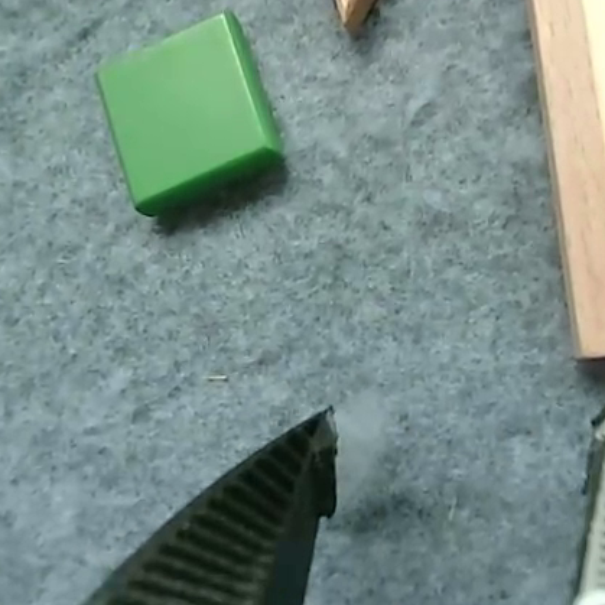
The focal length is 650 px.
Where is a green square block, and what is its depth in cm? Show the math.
Position in the image: (186, 101)
Edges: (115, 142), (262, 87)
Apparent size = √((262 − 115)² + (142 − 87)²) = 157 px
Physical size ≈ 3.5 cm
Distance from the camera = focal length × physical size ÷ apparent size = 650 × 3.5 ÷ 157 = 14.5 cm
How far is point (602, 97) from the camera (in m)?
0.133
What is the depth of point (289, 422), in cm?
14.3
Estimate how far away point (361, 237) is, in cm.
14.3
